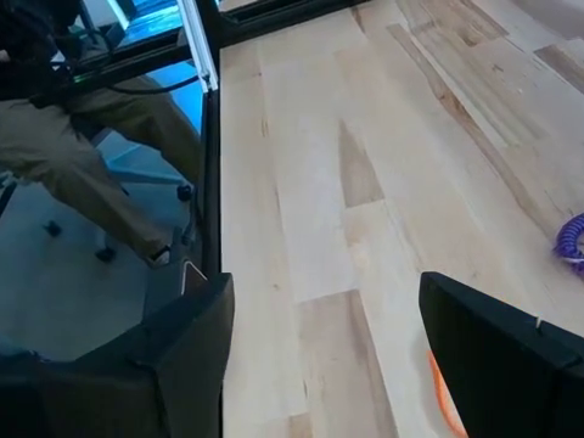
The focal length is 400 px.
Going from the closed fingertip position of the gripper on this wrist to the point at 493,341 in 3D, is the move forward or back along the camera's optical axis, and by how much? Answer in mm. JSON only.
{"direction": "back", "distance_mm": 36}

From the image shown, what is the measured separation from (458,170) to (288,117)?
0.180 meters

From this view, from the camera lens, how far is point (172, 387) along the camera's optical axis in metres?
0.065

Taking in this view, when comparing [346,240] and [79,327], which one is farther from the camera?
[79,327]

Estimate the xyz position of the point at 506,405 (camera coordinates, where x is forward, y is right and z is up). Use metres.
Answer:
(0.070, 0.039, -0.034)

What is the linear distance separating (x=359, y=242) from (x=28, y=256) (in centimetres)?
177.9

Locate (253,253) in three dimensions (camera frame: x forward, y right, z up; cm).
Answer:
(30.0, -2.9, -2.6)

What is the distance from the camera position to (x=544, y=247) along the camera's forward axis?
24.1 cm

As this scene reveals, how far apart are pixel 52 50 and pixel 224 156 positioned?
350 mm

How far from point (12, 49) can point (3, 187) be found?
1922 mm

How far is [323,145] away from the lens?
0.360 meters

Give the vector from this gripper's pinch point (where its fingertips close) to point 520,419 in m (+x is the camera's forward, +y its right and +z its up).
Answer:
(-0.042, 0.027, -0.016)

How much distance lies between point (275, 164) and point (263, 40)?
0.261 metres

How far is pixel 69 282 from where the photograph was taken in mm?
1471

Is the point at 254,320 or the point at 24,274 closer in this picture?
the point at 254,320

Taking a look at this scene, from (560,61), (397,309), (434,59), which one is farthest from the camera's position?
(434,59)

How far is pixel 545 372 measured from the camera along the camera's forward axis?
0.198 ft

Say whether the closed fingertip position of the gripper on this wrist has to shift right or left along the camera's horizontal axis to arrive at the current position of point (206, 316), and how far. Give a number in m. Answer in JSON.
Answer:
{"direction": "left", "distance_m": 0.030}

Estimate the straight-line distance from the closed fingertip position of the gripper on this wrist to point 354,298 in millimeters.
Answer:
152

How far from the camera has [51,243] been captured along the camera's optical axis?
164.8 cm

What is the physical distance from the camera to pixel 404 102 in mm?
370

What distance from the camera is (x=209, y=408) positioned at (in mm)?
85

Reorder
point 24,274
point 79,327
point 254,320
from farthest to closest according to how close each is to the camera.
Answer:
point 24,274 > point 79,327 > point 254,320

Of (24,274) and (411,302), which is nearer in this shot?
(411,302)

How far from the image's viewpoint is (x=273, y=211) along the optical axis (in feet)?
1.061

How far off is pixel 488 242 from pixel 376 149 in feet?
0.417

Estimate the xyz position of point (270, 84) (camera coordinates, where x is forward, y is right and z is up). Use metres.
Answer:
(0.455, -0.024, 0.156)
